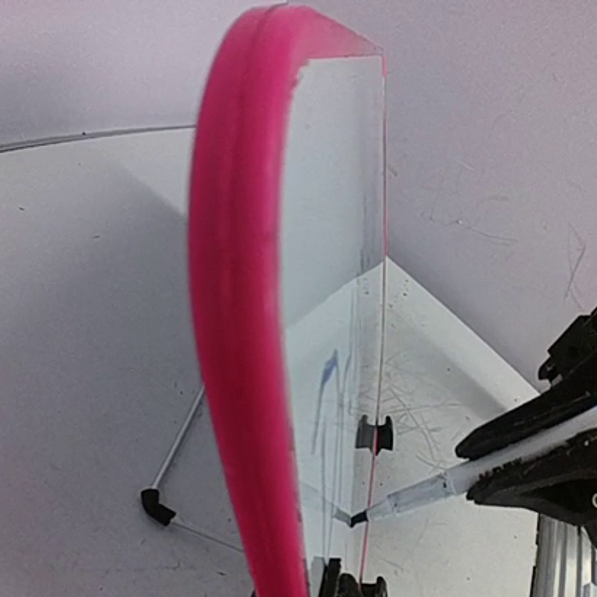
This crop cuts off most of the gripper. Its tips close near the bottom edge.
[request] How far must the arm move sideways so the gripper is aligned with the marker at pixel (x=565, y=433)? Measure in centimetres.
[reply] right 8.2 centimetres
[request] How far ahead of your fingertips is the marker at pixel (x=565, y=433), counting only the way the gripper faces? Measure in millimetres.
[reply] about 54 millimetres
